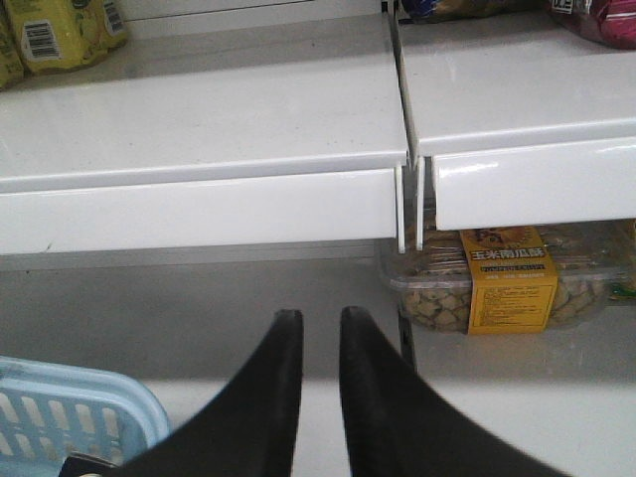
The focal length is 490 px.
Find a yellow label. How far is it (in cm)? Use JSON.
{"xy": [502, 283], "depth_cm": 43.9}
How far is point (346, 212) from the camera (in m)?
0.20
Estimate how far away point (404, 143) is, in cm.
20.6
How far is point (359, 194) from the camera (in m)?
0.20
